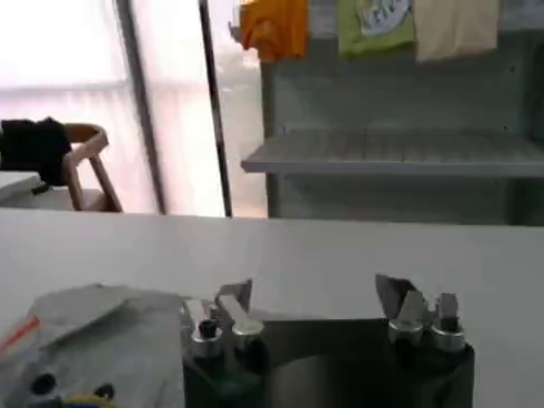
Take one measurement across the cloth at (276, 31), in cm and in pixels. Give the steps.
True size ≈ 17.9 cm
Edges: (241, 31), (308, 31)
Size in the image = 308 - 241 = 67 px
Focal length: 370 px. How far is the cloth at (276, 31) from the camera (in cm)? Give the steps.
Distance from the camera = focal length · true size / size in the image = 370 · 17.9 / 67 = 98.9 cm
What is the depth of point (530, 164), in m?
0.970
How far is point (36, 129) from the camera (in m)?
1.635
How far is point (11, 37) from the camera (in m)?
1.810
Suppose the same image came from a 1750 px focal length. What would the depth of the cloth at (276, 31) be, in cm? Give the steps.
Distance from the camera = focal length · true size / size in the image = 1750 · 17.9 / 67 = 467.5 cm
